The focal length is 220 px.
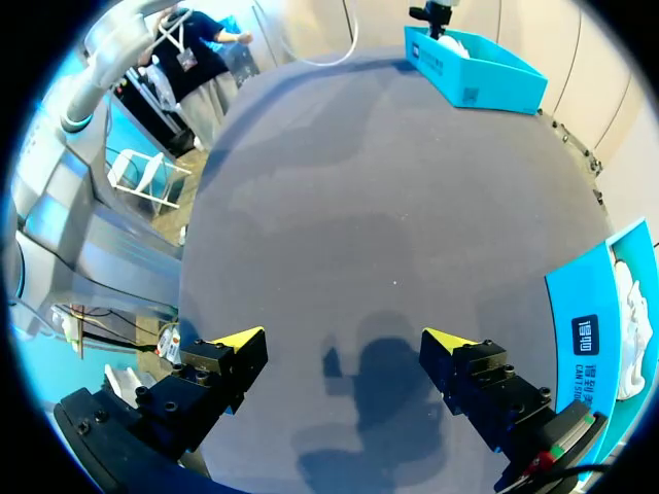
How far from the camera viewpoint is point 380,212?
1.028 ft

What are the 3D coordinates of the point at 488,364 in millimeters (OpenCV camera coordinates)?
(59, 46, 66)

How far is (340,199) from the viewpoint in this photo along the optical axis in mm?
333

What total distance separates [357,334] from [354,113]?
0.439 metres

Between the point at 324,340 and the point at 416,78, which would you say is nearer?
the point at 324,340

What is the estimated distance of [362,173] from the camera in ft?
1.129

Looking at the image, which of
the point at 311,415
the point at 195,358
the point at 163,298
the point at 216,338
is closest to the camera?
the point at 195,358

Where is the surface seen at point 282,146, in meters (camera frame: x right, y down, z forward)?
(-0.131, -0.227, 0.409)

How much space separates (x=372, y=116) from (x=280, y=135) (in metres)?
0.209

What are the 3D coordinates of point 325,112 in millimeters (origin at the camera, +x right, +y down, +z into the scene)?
(-43, -329, 429)

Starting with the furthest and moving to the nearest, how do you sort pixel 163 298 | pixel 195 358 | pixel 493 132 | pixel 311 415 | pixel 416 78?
pixel 163 298 → pixel 416 78 → pixel 493 132 → pixel 311 415 → pixel 195 358

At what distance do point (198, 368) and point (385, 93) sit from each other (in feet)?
1.963

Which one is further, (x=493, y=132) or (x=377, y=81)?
(x=377, y=81)

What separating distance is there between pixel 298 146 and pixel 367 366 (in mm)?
411

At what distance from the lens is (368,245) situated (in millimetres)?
299

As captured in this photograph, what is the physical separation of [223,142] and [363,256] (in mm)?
508

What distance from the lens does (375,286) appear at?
0.912 feet

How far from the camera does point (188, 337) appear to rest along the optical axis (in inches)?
11.74

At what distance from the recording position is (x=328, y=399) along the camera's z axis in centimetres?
23.6

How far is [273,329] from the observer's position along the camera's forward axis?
0.281 meters

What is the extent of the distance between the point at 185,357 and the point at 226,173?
18.36 inches

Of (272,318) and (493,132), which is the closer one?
(272,318)

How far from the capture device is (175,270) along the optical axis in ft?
1.904
